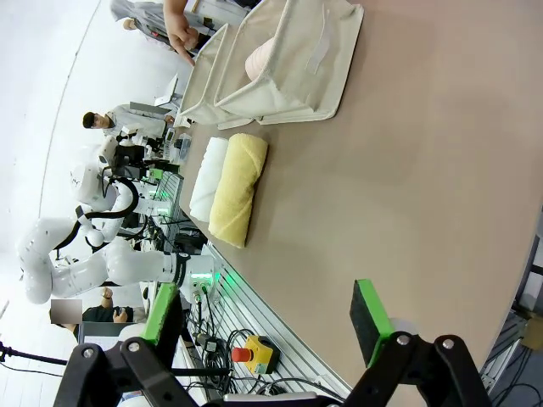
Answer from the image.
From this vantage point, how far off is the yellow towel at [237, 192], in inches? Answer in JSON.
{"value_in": 23.0}
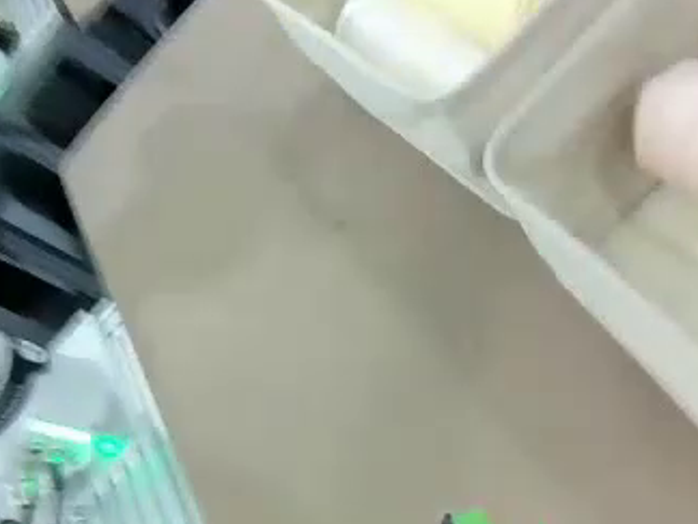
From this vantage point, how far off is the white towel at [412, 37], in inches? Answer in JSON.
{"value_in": 22.5}
